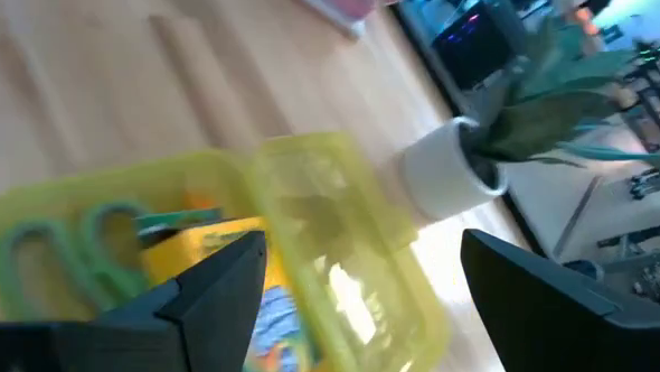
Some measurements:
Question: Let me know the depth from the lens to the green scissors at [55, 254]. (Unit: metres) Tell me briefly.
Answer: 0.191 m, roughly.

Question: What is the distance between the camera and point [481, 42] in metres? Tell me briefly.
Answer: 2.514 m or so.

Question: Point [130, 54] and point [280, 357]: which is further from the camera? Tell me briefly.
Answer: point [130, 54]

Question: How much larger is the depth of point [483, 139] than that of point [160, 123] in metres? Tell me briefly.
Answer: 0.098 m farther.

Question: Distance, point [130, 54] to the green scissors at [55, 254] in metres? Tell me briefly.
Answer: approx 0.154 m

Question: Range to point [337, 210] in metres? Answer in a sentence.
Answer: The depth is 0.332 m.

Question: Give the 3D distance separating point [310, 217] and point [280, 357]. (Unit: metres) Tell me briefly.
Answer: About 0.122 m.

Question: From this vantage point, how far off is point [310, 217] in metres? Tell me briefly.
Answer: Somewhere near 0.309 m.

